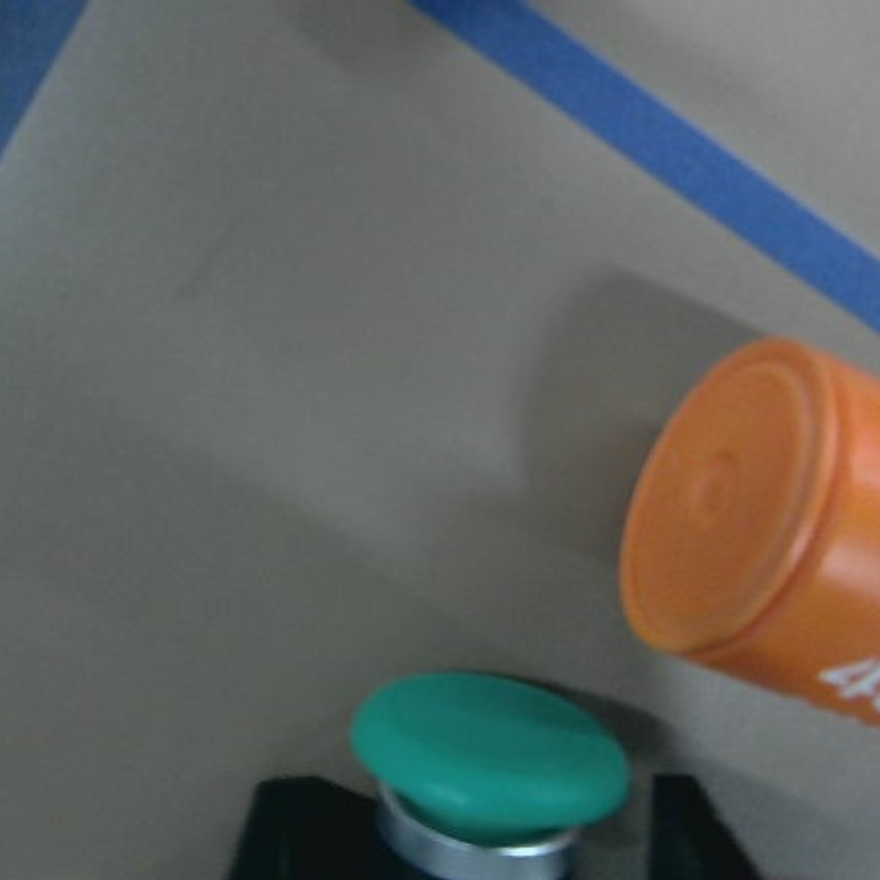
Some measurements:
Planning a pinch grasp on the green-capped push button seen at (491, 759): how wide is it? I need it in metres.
0.037 metres

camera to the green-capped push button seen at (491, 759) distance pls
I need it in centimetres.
12.1 centimetres

